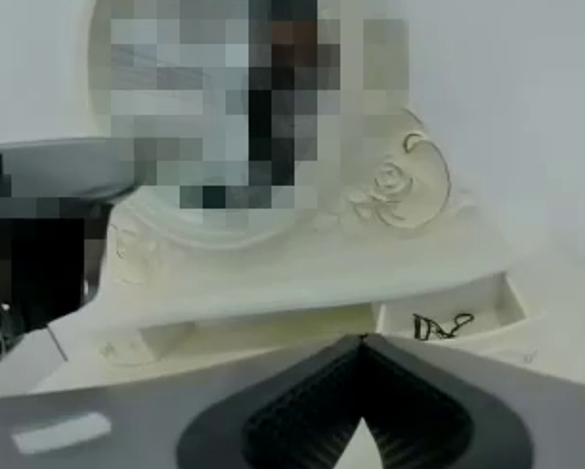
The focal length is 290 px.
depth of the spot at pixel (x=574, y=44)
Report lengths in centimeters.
About 23.7 cm.
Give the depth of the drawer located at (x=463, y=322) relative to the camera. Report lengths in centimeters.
About 28.8 cm.
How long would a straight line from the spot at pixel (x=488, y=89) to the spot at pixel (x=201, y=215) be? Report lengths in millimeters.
About 491 mm.
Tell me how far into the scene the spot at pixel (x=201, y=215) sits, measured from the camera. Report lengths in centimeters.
About 50.0 cm.
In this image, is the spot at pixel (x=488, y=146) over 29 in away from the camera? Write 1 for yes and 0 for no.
0
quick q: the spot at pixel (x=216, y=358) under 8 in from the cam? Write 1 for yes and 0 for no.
0
